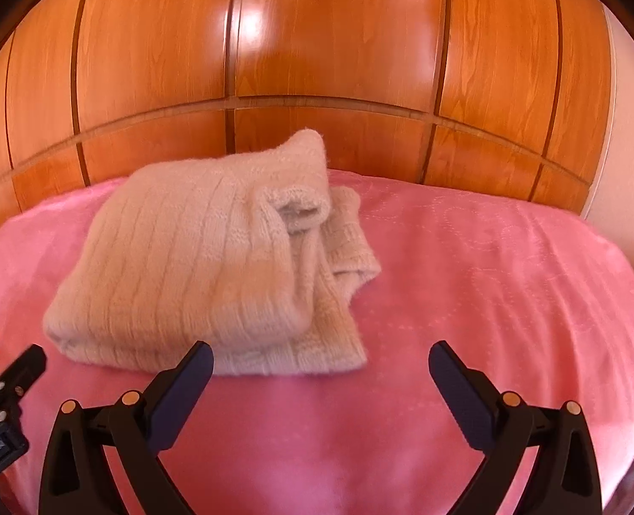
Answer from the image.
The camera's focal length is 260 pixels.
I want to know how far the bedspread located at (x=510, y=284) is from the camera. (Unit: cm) 23.3
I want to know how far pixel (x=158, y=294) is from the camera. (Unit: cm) 12.5
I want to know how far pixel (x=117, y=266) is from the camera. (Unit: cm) 13.6
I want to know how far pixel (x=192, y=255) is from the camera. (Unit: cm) 15.0
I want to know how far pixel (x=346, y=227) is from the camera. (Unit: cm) 22.0
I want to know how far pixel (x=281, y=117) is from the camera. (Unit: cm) 43.4
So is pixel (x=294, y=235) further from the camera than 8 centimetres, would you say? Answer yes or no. yes
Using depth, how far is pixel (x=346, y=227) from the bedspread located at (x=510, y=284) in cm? 19.6
